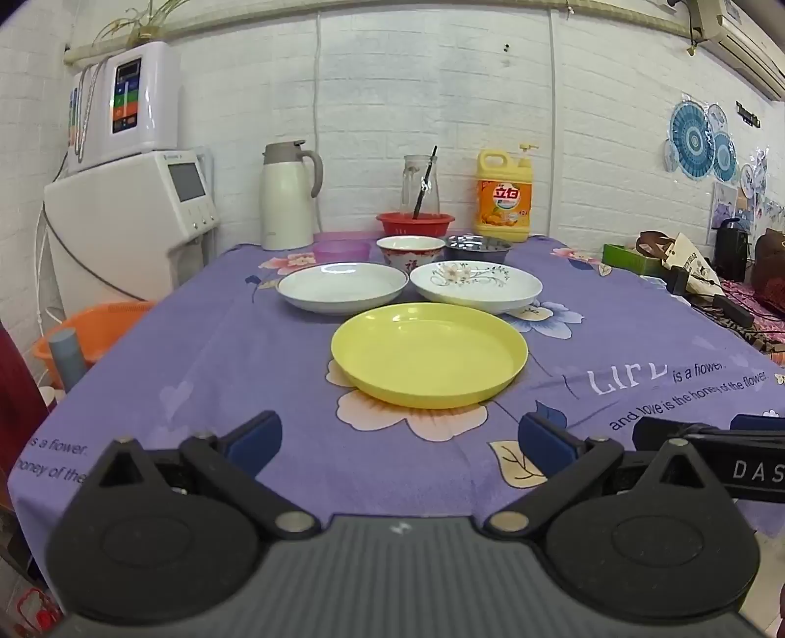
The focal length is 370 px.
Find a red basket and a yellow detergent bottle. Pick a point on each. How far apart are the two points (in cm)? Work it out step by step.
Red basket: pixel (431, 225), depth ≈ 77.9 cm
Yellow detergent bottle: pixel (503, 182), depth ≈ 83.2 cm
Gap across the image ≈ 22.6 cm
Depth gap = 83.2 − 77.9 = 5.3 cm
Distance = √(gap across the image² + depth gap²) = √(22.6² + 5.3²) = 23.2 cm
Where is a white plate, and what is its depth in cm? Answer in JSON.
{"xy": [333, 289], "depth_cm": 49.8}
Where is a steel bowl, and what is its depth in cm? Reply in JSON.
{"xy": [456, 251], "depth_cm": 59.4}
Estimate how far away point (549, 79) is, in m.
0.824
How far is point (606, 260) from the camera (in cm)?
105.3
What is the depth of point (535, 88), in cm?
83.4
